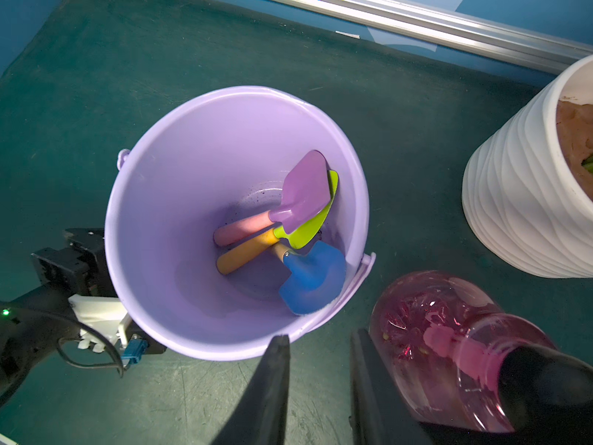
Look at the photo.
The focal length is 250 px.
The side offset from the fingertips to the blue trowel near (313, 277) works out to 0.3 centimetres right.
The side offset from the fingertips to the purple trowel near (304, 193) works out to 0.6 centimetres left.
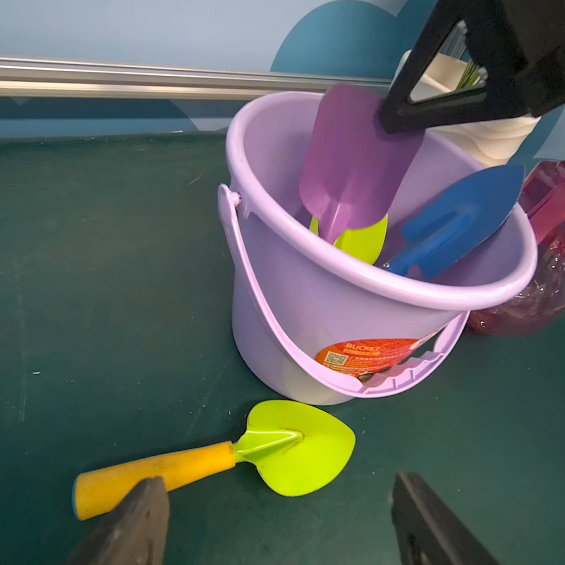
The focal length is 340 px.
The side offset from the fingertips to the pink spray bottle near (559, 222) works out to 25.3 centimetres right.
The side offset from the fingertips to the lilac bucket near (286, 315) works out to 0.3 centimetres right.
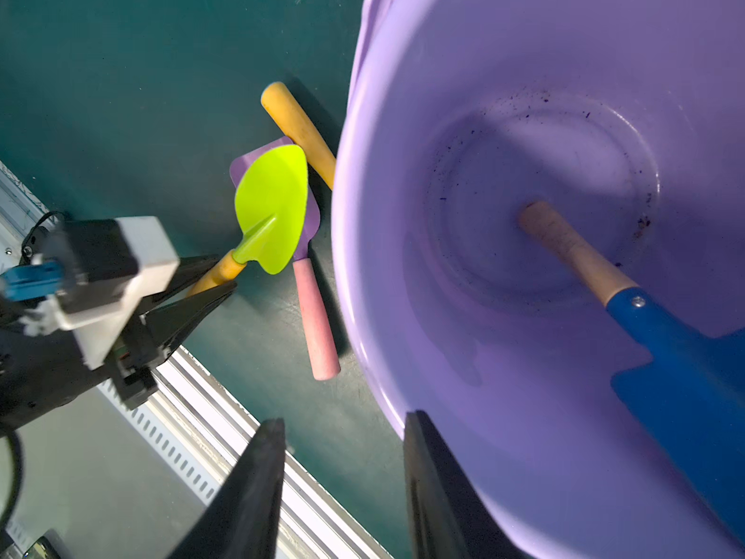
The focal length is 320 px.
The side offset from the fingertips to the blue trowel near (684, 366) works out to 14.1 centimetres right.
